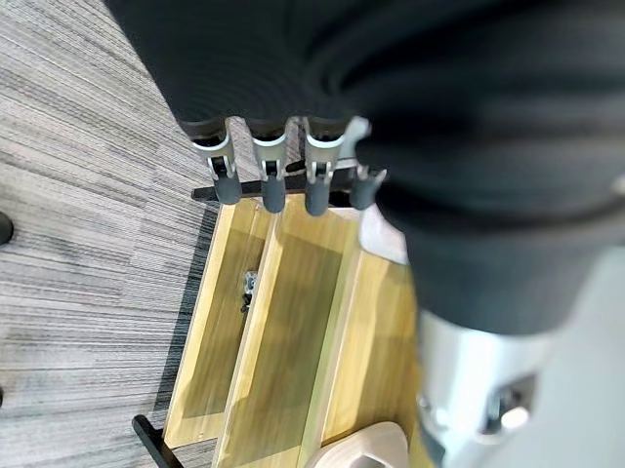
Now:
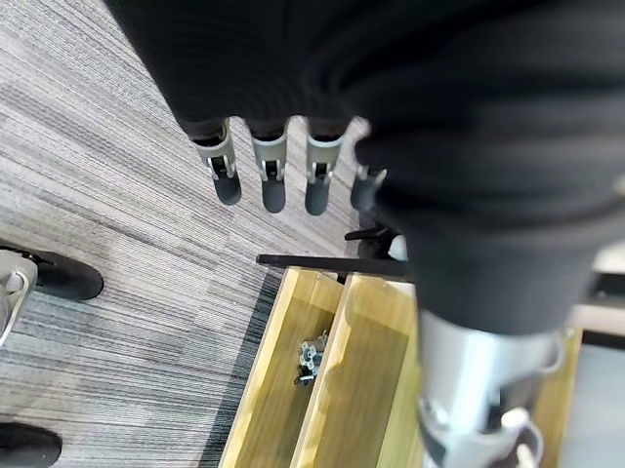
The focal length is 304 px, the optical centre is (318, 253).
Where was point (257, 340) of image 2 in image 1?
[203, 278]
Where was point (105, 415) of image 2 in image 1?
[46, 361]
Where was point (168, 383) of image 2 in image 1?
[110, 325]
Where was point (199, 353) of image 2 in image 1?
[141, 293]
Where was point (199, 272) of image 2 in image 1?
[127, 210]
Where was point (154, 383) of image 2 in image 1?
[95, 326]
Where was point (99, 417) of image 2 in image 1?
[39, 364]
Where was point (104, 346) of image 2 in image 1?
[30, 293]
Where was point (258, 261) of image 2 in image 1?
[193, 197]
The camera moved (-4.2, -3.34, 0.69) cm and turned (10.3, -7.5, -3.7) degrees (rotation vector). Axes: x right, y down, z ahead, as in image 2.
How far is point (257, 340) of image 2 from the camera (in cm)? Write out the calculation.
In image 1: (203, 278)
Lens distortion: small
With the camera's turn undone = (203, 278) rotated by (-10.3, 7.5, 3.7) degrees = (241, 326)
Parallax in x = 241 − 257 = -16 px
Pixels from centre = 241 − 318 = -77 px
Depth = (focal length × move right − pixels from centre × move ahead) ÷ parallax = (304 × (-4.2) − (-77) × 0.69) ÷ (-16) = (-1276.8 − (-53.13)) ÷ (-16) = -1223.67 ÷ (-16) = 76.5 cm
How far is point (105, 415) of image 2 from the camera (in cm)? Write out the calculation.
In image 1: (46, 361)
Lens distortion: small
With the camera's turn undone = (46, 361) rotated by (-10.3, 7.5, 3.7) degrees = (86, 395)
Parallax in y = 395 − 415 = -20 px
Pixels from centre = 395 − 253 = 142 px
Depth = (focal length × move down − pixels from centre × move ahead) ÷ parallax = (304 × (-3.34) − 142 × 0.69) ÷ (-20) = (-1015.36 − 97.98) ÷ (-20) = -1113.34 ÷ (-20) = 55.7 cm
